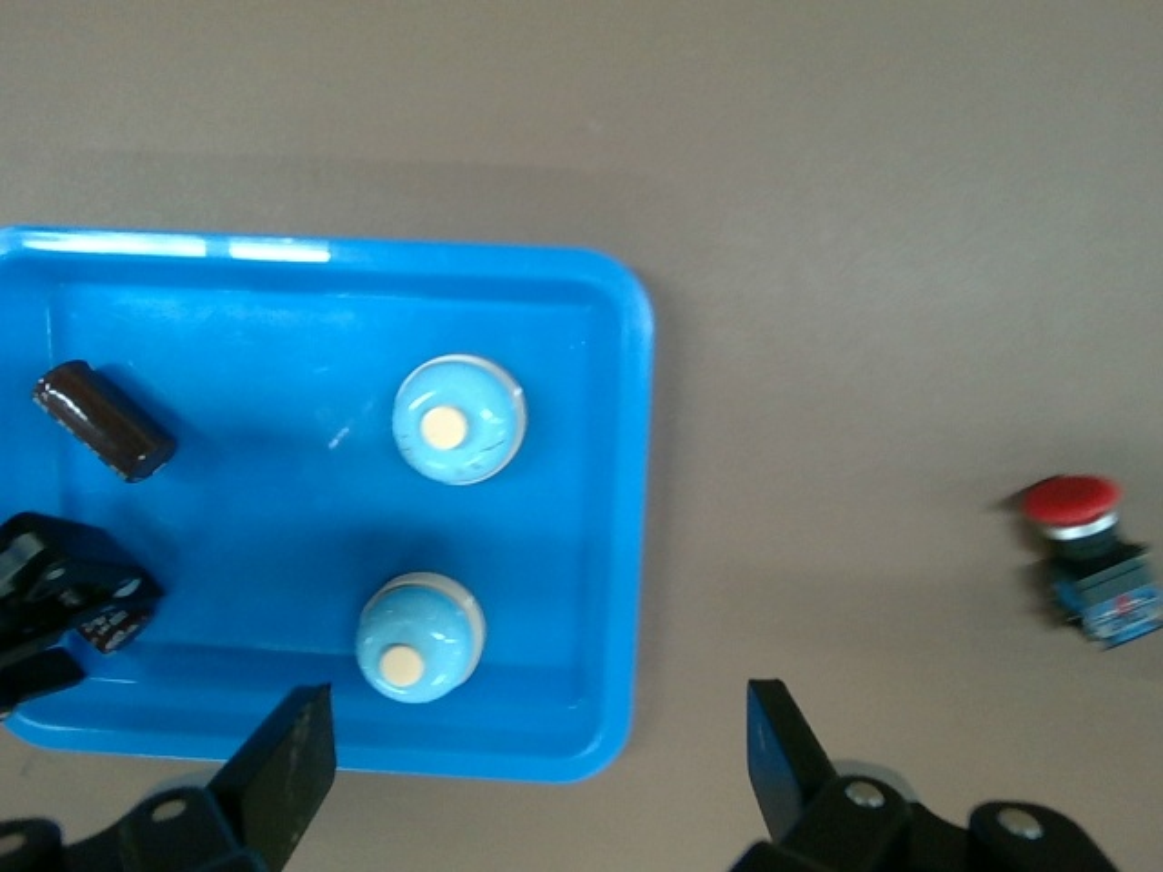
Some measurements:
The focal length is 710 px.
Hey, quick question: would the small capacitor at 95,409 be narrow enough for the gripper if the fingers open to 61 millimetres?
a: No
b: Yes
b: Yes
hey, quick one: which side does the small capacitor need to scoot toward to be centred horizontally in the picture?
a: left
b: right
b: right
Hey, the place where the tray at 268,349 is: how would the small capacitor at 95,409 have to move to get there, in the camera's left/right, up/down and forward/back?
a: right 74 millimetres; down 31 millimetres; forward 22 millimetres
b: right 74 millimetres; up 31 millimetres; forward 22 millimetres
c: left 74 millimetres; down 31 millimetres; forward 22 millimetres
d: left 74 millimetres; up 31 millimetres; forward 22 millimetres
b: right 74 millimetres; up 31 millimetres; forward 22 millimetres
